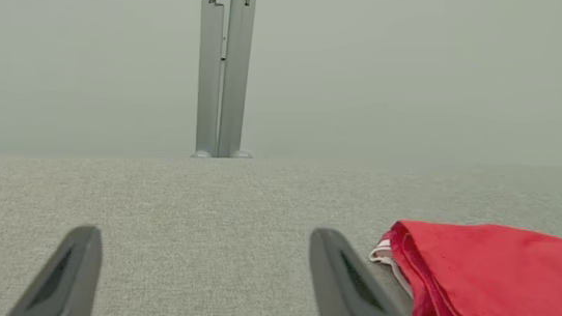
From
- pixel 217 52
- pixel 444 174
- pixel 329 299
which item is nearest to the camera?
pixel 329 299

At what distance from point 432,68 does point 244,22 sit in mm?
315

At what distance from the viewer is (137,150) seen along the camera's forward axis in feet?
2.62

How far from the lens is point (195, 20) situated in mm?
749

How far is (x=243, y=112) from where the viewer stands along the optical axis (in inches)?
32.48

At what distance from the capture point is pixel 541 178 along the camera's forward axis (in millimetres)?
539

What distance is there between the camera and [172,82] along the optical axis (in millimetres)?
775

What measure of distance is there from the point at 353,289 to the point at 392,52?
786 millimetres

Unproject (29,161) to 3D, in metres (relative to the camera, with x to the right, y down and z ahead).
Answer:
(-0.231, 0.001, 0.438)

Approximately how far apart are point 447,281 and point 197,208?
18.5cm

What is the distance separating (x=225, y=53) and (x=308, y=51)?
12.7 centimetres

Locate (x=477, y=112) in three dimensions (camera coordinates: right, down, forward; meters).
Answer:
(0.323, -0.073, 0.929)

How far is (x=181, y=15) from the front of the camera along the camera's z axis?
29.12 inches

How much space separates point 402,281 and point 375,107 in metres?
0.58

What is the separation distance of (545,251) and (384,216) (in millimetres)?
114

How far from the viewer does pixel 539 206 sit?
47.1 cm

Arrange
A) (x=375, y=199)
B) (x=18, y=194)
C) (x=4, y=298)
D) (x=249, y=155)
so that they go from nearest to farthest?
(x=4, y=298)
(x=18, y=194)
(x=375, y=199)
(x=249, y=155)

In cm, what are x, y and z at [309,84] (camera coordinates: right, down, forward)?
(4.1, -11.4, 83.3)

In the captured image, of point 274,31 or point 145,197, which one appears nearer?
point 145,197

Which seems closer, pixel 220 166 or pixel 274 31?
pixel 220 166

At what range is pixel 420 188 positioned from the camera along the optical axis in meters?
0.48

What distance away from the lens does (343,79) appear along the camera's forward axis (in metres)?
0.84
